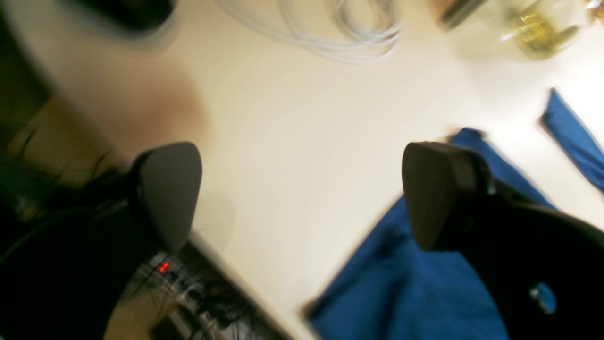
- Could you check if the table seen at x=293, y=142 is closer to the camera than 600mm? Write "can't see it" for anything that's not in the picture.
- yes
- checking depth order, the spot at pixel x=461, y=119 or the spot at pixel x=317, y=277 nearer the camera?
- The spot at pixel x=317, y=277 is closer.
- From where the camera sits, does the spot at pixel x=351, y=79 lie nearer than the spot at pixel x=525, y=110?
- yes
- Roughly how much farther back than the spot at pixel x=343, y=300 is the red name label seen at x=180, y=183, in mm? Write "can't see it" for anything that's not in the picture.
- can't see it
